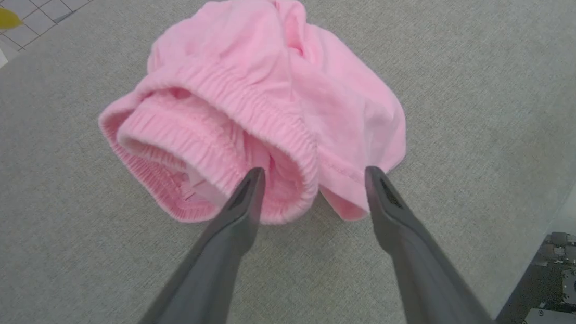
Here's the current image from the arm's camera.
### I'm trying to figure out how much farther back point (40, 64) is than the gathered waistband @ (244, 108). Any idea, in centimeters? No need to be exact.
14 cm

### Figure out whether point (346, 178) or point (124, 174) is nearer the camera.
point (346, 178)

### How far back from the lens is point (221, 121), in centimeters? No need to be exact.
11 cm

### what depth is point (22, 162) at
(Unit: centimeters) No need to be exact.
21 cm

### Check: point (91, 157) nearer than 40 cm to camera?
yes

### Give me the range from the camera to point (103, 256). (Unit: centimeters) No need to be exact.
18 cm

